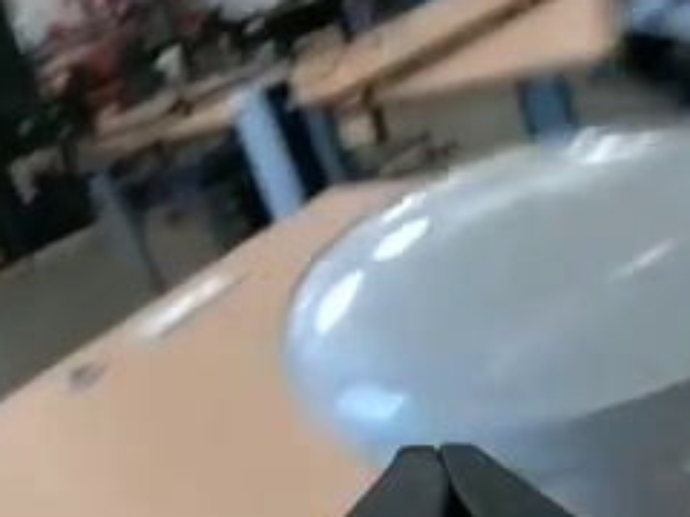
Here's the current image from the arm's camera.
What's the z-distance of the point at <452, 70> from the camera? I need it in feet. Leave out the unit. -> 8.2
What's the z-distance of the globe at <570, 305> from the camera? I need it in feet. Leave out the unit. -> 0.4
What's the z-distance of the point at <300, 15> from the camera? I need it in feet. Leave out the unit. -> 13.7
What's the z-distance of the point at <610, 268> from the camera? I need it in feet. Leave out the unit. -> 0.5
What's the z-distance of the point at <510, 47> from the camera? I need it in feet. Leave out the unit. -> 8.2
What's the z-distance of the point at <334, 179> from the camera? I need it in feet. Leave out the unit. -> 8.2
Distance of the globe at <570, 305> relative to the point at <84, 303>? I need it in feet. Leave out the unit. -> 12.9
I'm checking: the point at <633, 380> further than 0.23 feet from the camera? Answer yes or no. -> yes
